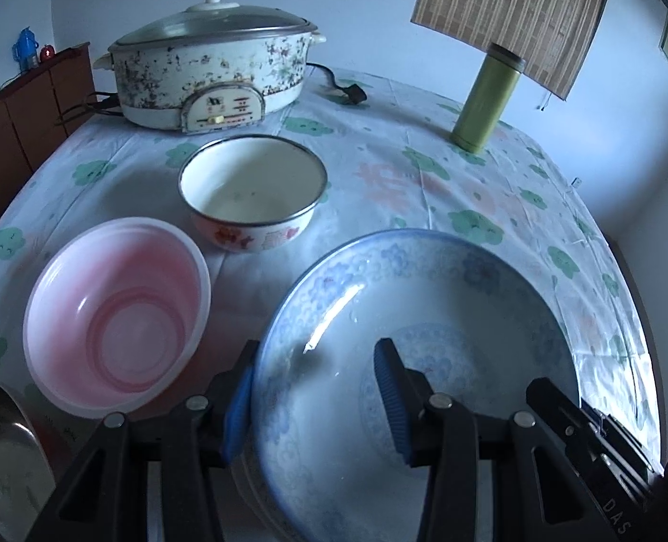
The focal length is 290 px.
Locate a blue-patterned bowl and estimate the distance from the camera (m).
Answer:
[424,328], 0.156 m

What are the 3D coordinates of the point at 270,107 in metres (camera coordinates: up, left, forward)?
(0.198, 0.075, 0.305)

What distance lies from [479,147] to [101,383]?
0.53 meters

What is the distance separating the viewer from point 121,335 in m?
0.15

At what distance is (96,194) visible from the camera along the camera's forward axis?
0.21m

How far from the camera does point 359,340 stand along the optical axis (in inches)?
5.65

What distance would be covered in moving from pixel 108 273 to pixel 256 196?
139 mm

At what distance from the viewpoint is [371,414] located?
0.13 meters

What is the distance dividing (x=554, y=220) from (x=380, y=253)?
0.38 m

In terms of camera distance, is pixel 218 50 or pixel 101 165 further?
pixel 101 165

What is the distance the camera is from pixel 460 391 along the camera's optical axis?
141 millimetres

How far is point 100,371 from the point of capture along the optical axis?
129mm

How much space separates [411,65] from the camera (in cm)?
134.9

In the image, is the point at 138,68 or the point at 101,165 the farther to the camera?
the point at 101,165

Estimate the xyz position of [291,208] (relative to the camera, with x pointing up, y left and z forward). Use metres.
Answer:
(0.051, 0.034, 0.233)

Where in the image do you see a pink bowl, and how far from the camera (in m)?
(114, 319), 0.152 m

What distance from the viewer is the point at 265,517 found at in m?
0.11

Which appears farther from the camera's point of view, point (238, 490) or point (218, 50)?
point (218, 50)

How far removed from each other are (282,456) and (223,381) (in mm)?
37

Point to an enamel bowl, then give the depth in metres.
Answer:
(252,190), 0.241 metres
